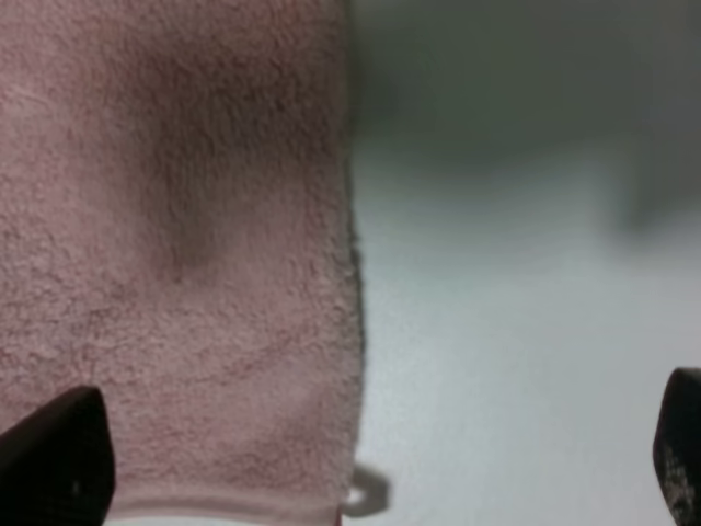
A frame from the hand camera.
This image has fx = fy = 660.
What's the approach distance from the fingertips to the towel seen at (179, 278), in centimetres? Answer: 5.0
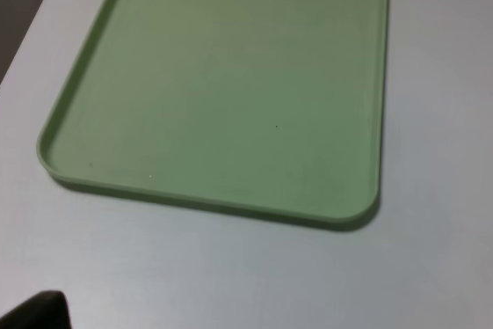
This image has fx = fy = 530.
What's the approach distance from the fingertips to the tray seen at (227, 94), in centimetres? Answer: 34.0
